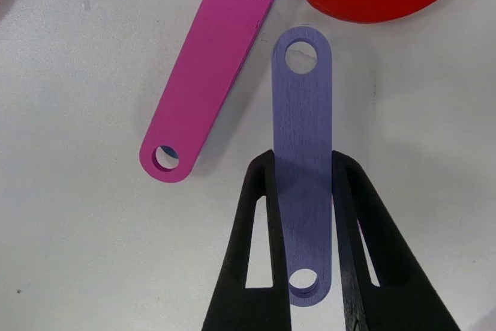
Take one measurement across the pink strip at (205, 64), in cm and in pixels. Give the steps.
True size ≈ 2.1 cm
Opposite edges: (179, 52), (236, 79)
Apparent size = √((236 − 179)² + (79 − 52)²) = 63 px
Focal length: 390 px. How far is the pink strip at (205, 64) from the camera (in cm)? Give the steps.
Distance = focal length × true size ÷ apparent size = 390 × 2.1 ÷ 63 = 13.0 cm
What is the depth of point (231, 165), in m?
0.150
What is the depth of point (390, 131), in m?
0.142
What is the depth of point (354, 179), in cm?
11.5
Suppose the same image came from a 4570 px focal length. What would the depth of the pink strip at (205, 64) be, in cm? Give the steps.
Distance = focal length × true size ÷ apparent size = 4570 × 2.1 ÷ 63 = 152.3 cm
